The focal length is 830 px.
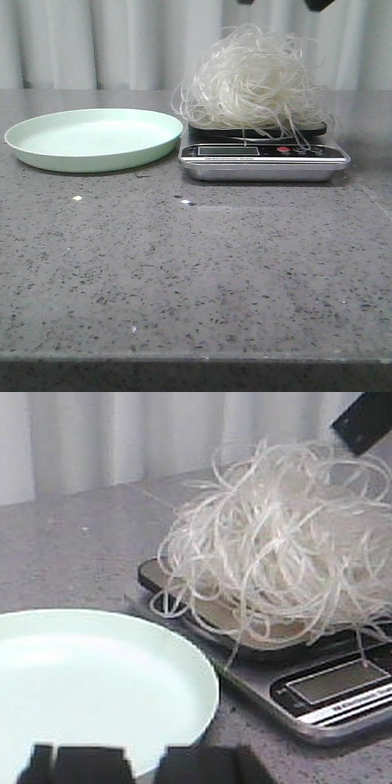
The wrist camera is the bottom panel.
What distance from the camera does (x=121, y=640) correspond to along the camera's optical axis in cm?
49.7

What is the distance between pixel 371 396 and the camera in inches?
16.31

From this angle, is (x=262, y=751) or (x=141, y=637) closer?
(x=262, y=751)

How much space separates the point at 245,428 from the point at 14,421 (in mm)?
265

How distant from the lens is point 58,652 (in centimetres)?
49.7

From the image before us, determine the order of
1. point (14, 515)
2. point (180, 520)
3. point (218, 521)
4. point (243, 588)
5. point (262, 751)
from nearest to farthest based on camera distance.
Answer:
point (262, 751) → point (243, 588) → point (218, 521) → point (180, 520) → point (14, 515)

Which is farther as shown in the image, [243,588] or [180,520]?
[180,520]

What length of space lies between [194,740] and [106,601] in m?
0.199

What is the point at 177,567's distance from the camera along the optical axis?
0.512 meters

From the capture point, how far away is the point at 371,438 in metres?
0.419

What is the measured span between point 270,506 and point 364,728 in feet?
0.420

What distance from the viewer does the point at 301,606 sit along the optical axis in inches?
17.08

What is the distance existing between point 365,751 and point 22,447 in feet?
1.561

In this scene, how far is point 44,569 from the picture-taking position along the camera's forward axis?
0.633 meters

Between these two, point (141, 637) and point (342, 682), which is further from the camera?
point (141, 637)

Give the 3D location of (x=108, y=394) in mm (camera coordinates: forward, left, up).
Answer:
(811, 86, 188)

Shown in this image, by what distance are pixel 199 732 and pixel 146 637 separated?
98mm

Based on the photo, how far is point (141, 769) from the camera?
392 millimetres

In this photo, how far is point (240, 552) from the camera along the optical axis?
0.461 meters

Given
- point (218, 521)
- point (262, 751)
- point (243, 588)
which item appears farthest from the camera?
point (218, 521)

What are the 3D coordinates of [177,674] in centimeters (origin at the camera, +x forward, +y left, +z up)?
(46.4, 1.0, -4.8)

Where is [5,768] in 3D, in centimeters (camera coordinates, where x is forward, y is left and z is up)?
(39.4, 9.1, -8.6)

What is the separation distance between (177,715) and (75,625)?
0.354 ft
